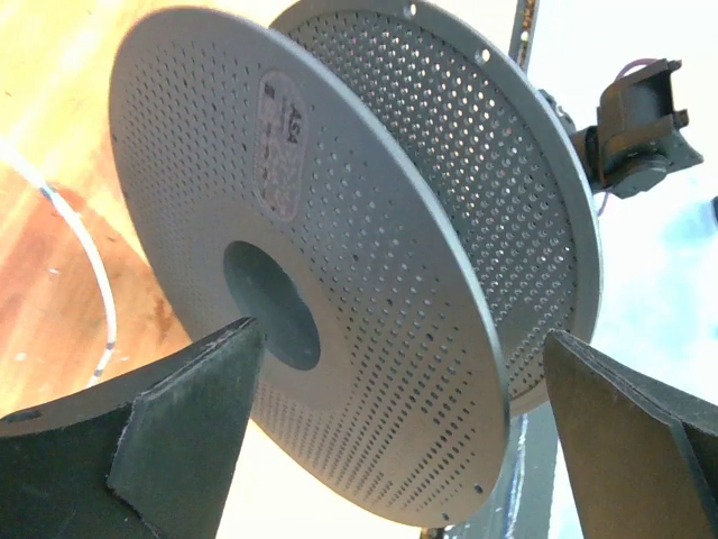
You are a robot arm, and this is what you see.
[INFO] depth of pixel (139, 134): 18.3 cm
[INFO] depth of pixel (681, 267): 65.0 cm
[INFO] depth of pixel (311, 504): 28.4 cm
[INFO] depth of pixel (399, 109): 17.1 cm
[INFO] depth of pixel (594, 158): 41.0 cm
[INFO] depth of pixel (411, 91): 16.5 cm
